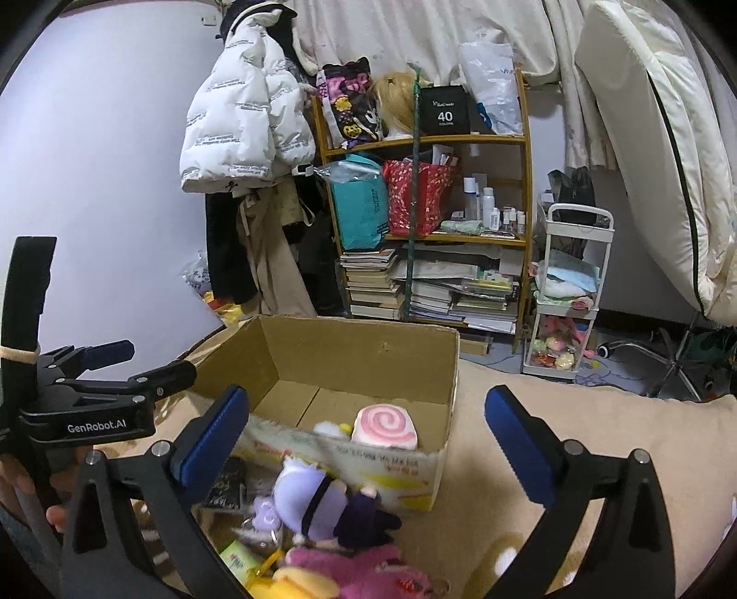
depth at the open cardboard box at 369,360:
31.9 centimeters
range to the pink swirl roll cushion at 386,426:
23.6 centimeters
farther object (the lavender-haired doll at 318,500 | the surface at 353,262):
The surface at 353,262
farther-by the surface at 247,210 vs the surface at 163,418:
59.9 centimeters
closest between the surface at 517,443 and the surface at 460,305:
The surface at 517,443
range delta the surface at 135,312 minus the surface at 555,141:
14.1 centimeters
